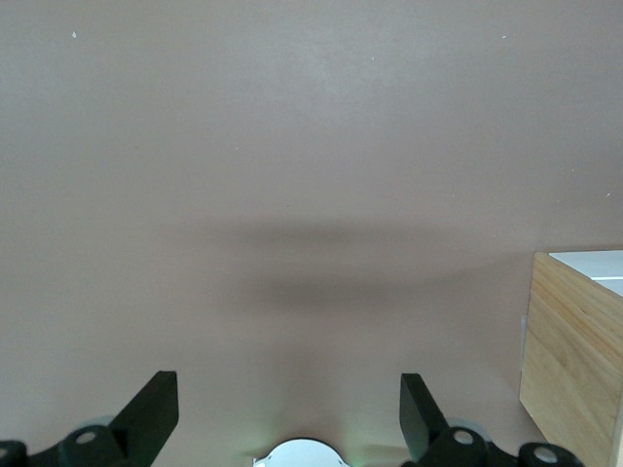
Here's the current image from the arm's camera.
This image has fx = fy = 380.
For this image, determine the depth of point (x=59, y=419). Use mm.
The camera is 688 millimeters from point (x=59, y=419).

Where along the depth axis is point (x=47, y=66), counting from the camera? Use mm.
It's about 522 millimeters away.

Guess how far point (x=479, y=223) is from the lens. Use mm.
Roughly 543 millimeters.

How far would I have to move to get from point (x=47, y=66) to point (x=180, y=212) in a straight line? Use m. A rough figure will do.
~0.27 meters

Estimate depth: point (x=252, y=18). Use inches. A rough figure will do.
That's 19 inches.

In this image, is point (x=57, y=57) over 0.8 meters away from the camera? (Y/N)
N

